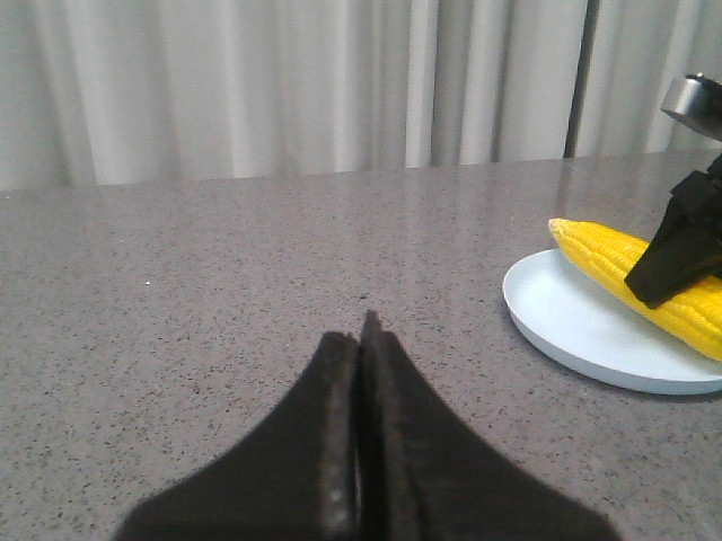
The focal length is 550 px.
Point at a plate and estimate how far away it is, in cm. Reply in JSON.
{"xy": [562, 310], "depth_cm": 43.4}
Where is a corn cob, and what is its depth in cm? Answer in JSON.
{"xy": [605, 254], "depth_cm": 42.5}
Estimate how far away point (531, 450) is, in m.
0.311
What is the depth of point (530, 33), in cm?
77.0
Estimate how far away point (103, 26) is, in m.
0.653
